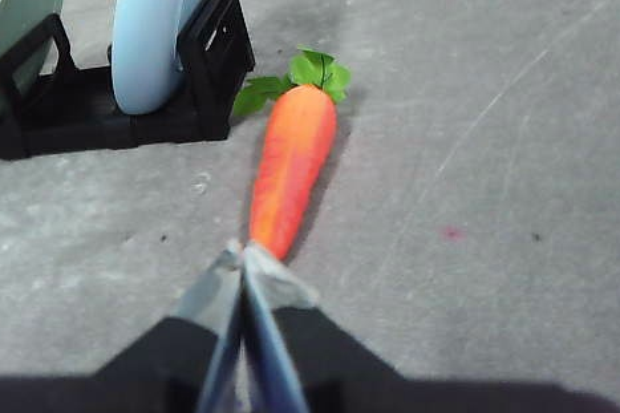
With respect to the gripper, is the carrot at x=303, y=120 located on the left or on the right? right
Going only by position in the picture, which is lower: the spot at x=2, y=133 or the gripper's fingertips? the gripper's fingertips
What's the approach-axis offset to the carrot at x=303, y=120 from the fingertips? about 8.7 in
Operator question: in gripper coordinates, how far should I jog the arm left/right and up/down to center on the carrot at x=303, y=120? 1.4 in right, then 1.7 in down
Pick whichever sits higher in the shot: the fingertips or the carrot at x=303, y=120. the carrot at x=303, y=120
